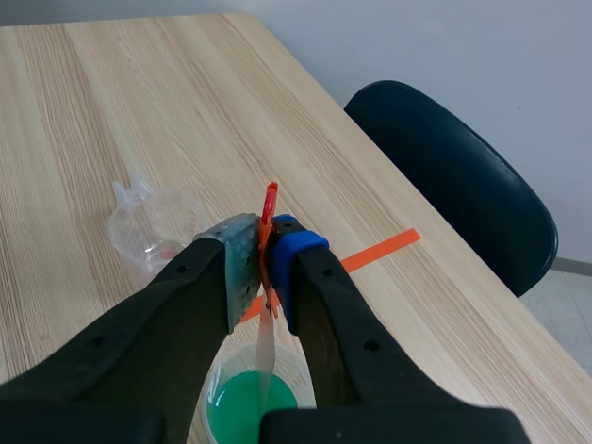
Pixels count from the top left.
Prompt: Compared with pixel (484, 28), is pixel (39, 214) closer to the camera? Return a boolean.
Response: True

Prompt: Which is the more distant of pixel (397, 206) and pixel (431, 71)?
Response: Pixel (431, 71).

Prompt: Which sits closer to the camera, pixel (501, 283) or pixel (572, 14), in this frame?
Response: Pixel (501, 283).

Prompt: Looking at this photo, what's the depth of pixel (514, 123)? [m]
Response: 0.988 metres.

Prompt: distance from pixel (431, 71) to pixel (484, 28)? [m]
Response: 0.139 metres.

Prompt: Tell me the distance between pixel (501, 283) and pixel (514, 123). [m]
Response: 0.673 metres.

